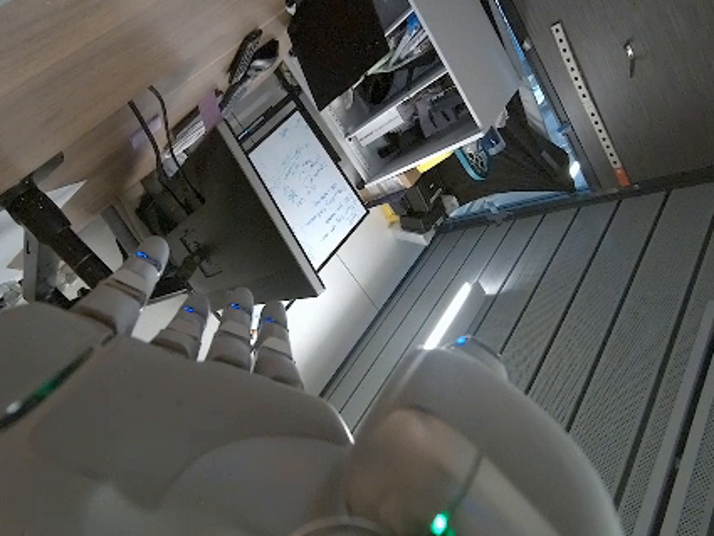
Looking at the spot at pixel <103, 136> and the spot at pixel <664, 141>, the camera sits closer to the spot at pixel <103, 136>.
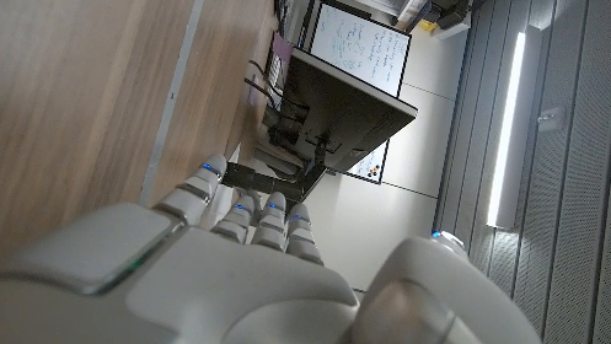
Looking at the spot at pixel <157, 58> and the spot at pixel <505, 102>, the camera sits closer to the spot at pixel <157, 58>.
